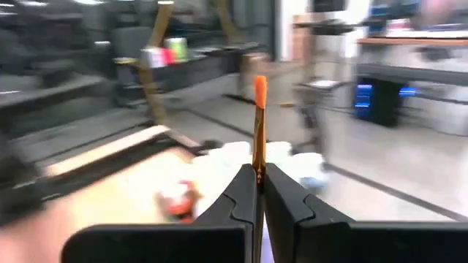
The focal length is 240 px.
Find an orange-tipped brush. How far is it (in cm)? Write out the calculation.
Position in the image: (259, 163)
Endpoints: (258, 185), (261, 76)
Size in pixels = √((261 - 258)² + (185 - 76)²) = 109 px
Physical size ≈ 4.5 cm
Depth = focal length · physical size / size in pixels = 240 · 4.5 / 109 = 9.9 cm
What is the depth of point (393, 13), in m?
2.640
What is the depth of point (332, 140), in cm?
228.8
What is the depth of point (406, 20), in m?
2.532
